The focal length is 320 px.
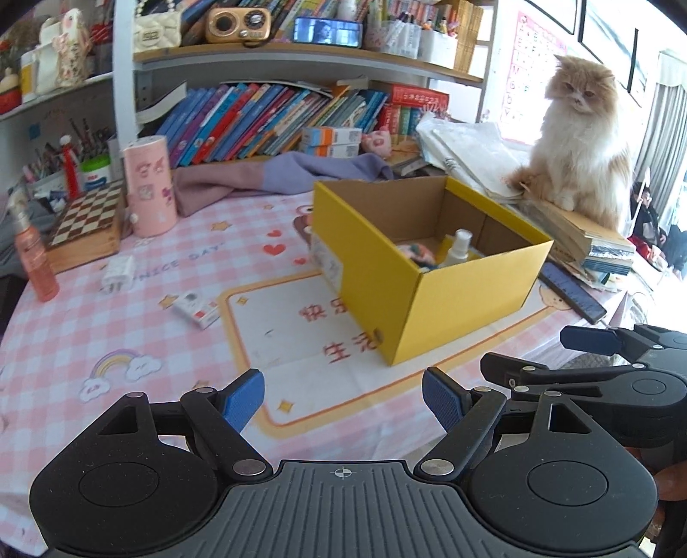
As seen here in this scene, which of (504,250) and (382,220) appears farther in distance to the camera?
(382,220)

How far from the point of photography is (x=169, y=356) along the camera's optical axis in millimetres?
297

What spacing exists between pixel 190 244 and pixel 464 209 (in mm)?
437

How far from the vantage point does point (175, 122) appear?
0.576 m

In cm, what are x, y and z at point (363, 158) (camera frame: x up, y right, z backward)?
(34.6, 4.7, -75.2)

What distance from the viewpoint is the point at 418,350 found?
1.077 ft

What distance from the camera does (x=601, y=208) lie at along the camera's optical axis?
0.478 m

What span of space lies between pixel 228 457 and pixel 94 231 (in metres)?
0.511

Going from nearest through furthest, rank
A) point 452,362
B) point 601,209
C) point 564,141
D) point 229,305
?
point 452,362 < point 229,305 < point 564,141 < point 601,209

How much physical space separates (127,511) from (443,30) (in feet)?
3.114

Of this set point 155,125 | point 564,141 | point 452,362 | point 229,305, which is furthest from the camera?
point 155,125

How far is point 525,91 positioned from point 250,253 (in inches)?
60.02

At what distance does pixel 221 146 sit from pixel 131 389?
0.610m

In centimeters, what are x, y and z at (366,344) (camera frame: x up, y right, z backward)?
(-5.2, 2.3, -34.3)

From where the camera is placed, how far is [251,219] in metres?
0.544

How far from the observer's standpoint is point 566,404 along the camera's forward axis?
0.252 feet

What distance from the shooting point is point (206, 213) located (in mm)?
549

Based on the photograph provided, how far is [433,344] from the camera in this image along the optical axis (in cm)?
33.8

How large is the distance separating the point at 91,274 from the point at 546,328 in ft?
2.251

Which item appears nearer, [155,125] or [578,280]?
[578,280]

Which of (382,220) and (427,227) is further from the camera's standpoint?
(427,227)

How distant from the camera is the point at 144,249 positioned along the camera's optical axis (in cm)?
44.4

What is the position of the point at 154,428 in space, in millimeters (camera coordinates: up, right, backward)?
(-35, -50, -68)
